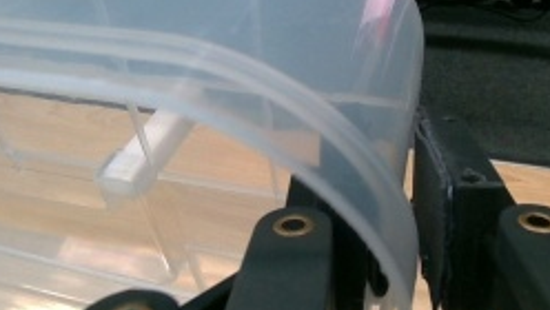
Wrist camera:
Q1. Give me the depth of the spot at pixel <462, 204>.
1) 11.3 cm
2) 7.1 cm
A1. 2

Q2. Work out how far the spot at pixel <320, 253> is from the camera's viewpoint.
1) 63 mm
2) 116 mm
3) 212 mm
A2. 1

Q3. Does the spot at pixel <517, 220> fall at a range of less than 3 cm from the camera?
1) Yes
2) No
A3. 2

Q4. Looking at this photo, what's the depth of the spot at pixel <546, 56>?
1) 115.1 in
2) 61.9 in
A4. 2

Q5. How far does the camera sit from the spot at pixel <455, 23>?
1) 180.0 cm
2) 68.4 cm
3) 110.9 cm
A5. 1

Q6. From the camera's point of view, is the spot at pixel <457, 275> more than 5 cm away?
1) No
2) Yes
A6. 2

